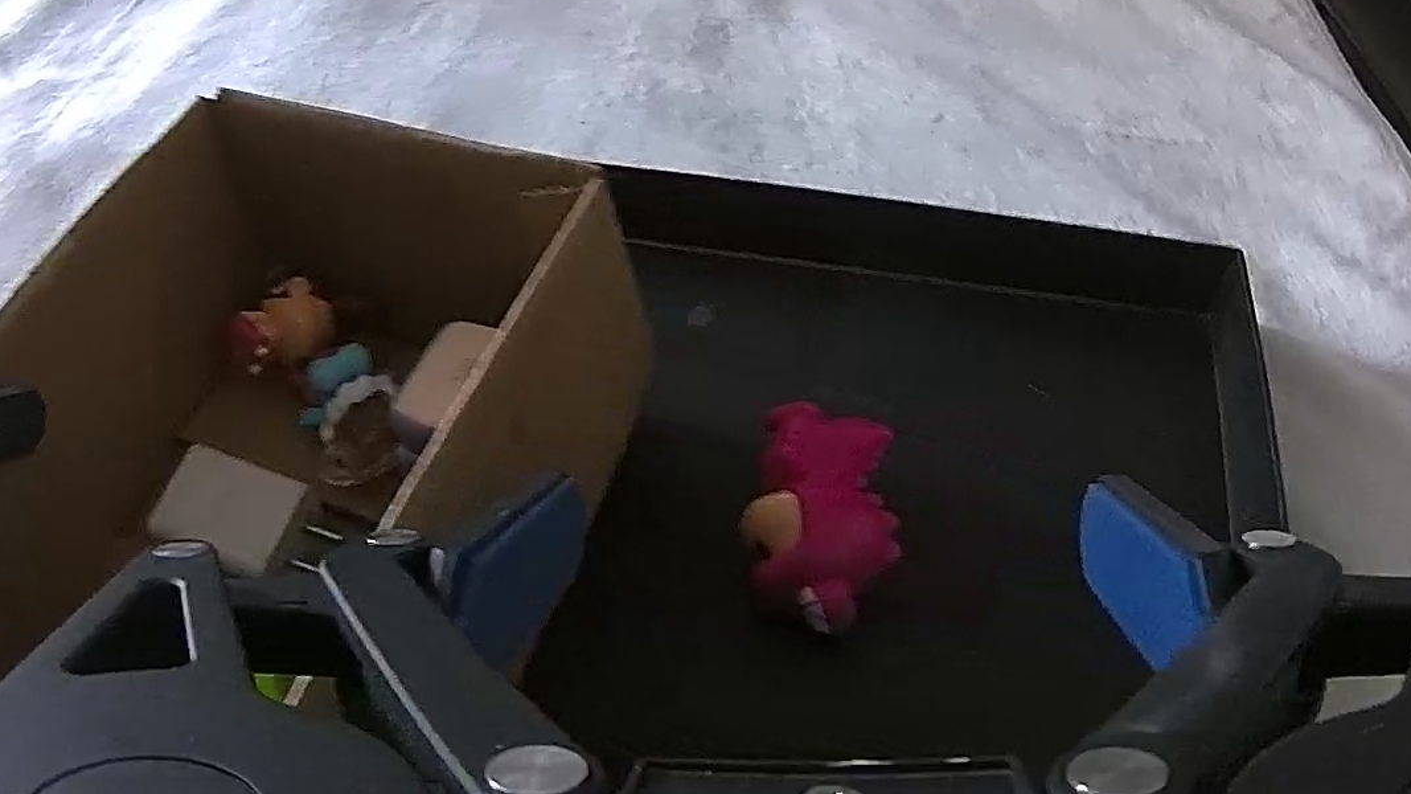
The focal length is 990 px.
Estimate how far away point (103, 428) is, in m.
0.241
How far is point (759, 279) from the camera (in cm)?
35.9
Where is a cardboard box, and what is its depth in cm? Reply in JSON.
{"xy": [431, 229], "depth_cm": 27.7}
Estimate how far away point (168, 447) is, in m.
0.271
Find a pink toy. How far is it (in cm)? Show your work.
Position in the image: (820, 527)
Opposite edges: (754, 502), (894, 537)
Apparent size = √((894 - 754)² + (537 - 502)²) = 144 px
Physical size ≈ 3.9 cm
Depth = focal length × physical size / apparent size = 990 × 3.9 / 144 = 26.8 cm
